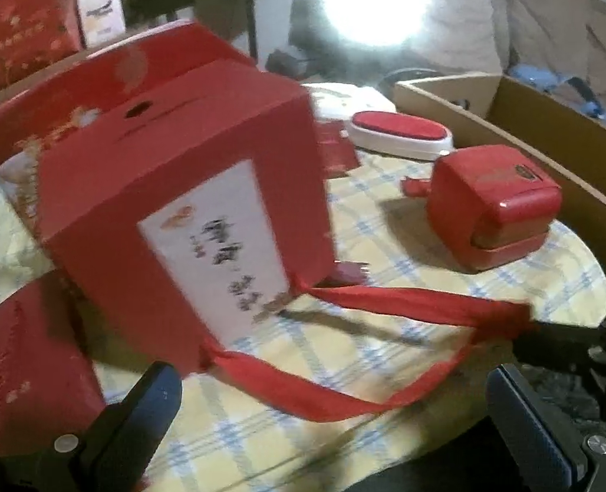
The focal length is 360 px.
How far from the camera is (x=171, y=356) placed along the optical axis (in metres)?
0.180

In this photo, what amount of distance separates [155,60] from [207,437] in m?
0.216

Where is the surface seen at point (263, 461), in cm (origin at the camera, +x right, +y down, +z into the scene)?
(-2.3, 11.2, 16.8)

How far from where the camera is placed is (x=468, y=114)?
0.448 metres

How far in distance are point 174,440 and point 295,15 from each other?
4.144 feet

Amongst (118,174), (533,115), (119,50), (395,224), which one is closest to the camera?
(118,174)

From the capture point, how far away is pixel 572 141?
493 mm

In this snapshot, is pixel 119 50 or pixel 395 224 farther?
pixel 395 224

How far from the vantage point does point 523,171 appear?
0.782 ft

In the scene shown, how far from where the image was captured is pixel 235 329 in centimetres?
20.0

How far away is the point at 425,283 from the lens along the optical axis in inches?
9.61

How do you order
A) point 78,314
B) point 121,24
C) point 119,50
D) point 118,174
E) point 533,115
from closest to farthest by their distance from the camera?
point 118,174, point 119,50, point 78,314, point 533,115, point 121,24

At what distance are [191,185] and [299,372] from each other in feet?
0.396

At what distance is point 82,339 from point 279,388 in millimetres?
144

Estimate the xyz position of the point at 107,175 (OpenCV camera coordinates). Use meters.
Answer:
(-0.076, -0.028, 0.127)

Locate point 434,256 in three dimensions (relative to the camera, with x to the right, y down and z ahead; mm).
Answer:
(98, 7, 262)

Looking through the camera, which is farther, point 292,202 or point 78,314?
point 78,314

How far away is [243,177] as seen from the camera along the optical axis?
14.8 centimetres

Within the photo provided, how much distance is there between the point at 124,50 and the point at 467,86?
555 millimetres

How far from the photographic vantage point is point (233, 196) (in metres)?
0.150

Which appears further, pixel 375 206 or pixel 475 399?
pixel 375 206

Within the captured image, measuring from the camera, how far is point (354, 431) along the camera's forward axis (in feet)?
0.568
